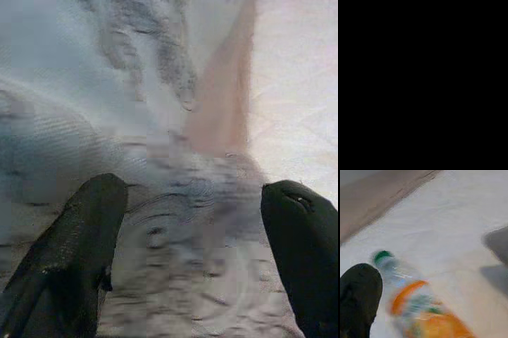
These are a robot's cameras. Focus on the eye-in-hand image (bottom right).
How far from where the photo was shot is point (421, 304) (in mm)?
262

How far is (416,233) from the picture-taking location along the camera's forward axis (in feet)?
1.406

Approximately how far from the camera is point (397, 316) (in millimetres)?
261

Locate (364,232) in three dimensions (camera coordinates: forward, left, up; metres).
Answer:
(0.457, 0.117, 0.043)

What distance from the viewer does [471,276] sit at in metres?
0.313

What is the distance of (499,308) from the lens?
10.51 inches

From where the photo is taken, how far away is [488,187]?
0.556m

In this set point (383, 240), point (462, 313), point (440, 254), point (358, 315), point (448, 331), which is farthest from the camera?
point (383, 240)

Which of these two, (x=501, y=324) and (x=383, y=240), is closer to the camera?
(x=501, y=324)

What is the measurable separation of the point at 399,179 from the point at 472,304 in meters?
0.473

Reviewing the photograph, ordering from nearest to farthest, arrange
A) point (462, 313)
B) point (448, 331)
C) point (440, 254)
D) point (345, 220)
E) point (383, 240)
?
point (448, 331) < point (462, 313) < point (440, 254) < point (383, 240) < point (345, 220)

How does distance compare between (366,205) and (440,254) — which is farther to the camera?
(366,205)

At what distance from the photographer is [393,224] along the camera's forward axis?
18.55 inches

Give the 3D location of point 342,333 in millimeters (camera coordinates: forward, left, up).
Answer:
(64, 23, -22)

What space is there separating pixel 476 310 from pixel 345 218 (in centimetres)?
35.5

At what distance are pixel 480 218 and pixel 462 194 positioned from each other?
0.133 m

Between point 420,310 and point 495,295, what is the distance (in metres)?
0.101

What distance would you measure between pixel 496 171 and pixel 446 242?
380 mm

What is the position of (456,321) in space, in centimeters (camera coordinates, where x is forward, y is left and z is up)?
(24.4, -3.6, -7.5)

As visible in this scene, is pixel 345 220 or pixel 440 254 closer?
pixel 440 254

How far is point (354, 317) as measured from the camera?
70mm

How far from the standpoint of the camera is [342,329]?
0.064 metres

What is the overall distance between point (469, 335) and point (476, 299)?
0.062 meters
